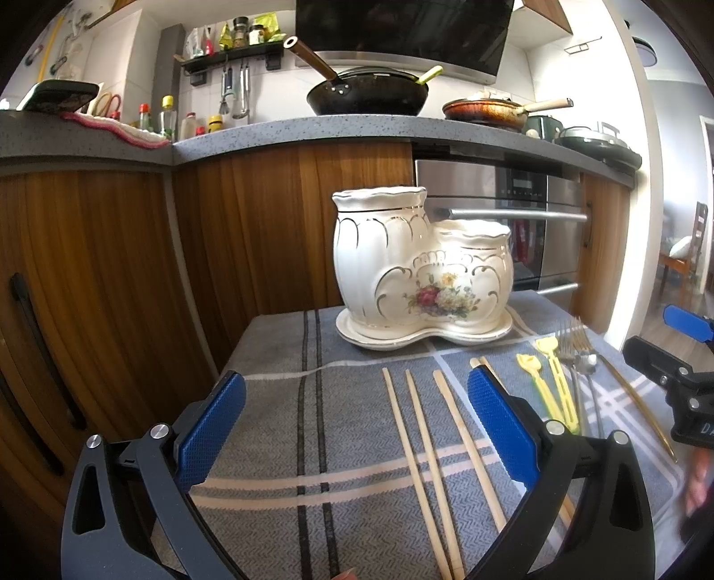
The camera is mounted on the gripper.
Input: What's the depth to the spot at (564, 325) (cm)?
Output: Roughly 26.9 cm.
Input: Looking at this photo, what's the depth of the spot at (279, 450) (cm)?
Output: Roughly 16.1 cm.
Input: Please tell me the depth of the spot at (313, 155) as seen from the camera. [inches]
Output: Roughly 17.4 in.
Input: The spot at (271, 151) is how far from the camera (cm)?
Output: Roughly 42.3 cm.
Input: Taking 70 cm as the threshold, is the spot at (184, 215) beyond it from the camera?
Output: No.
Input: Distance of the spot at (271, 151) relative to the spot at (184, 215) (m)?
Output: Roughly 0.201 m.
